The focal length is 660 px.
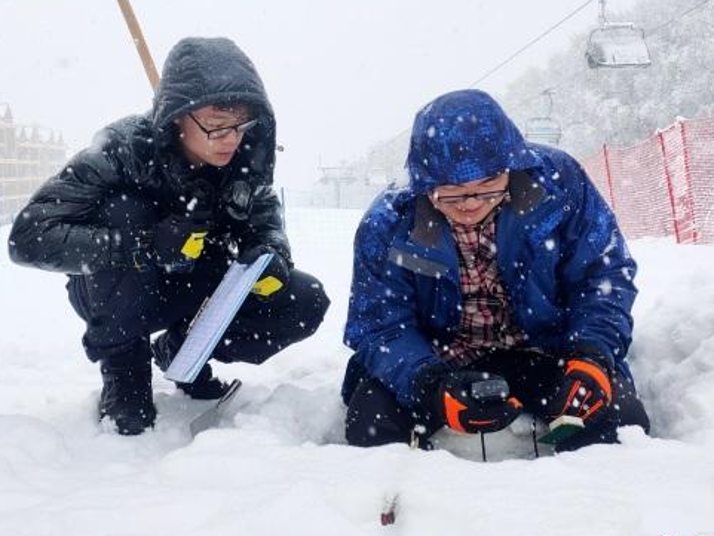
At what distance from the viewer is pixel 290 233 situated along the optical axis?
1465cm

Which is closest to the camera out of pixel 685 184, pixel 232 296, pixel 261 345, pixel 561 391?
pixel 561 391

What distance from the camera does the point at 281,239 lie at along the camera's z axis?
2606 mm

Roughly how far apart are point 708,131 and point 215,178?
389 inches

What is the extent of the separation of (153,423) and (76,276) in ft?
2.02

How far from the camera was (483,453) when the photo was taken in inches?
79.8

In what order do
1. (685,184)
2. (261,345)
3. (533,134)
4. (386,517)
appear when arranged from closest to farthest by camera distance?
1. (386,517)
2. (261,345)
3. (685,184)
4. (533,134)

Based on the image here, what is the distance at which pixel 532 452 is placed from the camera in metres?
2.09

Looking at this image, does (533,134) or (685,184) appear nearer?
(685,184)

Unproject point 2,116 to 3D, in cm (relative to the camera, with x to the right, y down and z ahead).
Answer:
(-3259, -1384, 5781)

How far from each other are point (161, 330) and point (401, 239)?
113 cm

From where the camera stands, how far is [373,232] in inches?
85.4

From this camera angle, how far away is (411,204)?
84.6 inches

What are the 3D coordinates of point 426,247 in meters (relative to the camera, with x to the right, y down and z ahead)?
(0.21, -0.07, 2.07)

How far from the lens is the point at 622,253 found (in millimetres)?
2180

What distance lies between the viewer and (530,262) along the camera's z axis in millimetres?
2122

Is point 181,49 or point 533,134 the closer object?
point 181,49

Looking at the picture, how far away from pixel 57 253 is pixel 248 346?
32.9 inches

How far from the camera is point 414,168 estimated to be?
202cm

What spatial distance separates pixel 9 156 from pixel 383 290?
66383 millimetres

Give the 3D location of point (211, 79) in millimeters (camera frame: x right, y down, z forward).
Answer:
(-506, -656, 2230)

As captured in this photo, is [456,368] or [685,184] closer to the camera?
[456,368]

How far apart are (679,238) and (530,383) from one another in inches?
400
